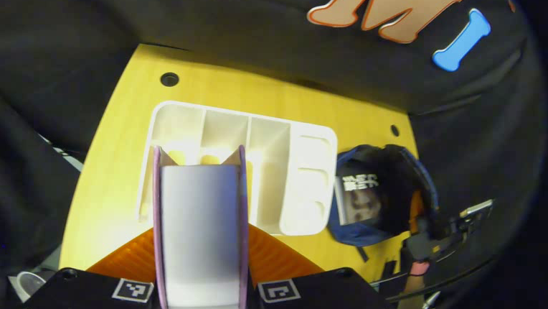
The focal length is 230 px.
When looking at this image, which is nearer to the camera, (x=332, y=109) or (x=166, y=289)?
(x=166, y=289)

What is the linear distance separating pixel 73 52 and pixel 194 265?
615mm

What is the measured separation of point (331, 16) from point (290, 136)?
280 millimetres

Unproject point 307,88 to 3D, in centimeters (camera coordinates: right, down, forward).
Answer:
(11.8, -23.6, 72.4)

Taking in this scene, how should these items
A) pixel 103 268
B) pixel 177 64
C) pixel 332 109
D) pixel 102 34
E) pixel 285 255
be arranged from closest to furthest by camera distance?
pixel 103 268 < pixel 285 255 < pixel 102 34 < pixel 177 64 < pixel 332 109

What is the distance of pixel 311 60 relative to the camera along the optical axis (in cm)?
54.6

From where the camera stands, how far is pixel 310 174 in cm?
43.0

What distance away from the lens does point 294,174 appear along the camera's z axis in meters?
0.417

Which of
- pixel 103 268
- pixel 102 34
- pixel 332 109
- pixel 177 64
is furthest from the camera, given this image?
pixel 332 109

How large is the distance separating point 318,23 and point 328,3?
0.066 m

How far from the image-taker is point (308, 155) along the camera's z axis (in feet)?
1.422

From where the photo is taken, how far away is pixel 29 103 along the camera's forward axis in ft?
1.023

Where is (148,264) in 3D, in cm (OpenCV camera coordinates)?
(-5.2, 6.0, 8.3)

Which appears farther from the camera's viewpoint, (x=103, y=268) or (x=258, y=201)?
(x=258, y=201)

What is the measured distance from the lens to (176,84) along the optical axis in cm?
54.8

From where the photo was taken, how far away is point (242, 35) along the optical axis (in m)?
0.449

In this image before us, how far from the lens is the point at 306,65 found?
22.67 inches

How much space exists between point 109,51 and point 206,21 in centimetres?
31.0

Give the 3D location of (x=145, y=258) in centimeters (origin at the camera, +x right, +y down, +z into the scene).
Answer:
(-5.6, 5.9, 8.7)

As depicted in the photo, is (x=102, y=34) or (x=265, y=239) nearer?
(x=265, y=239)

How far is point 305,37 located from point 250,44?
133 millimetres

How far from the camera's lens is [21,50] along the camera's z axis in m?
0.207

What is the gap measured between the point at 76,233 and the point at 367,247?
2.549 feet
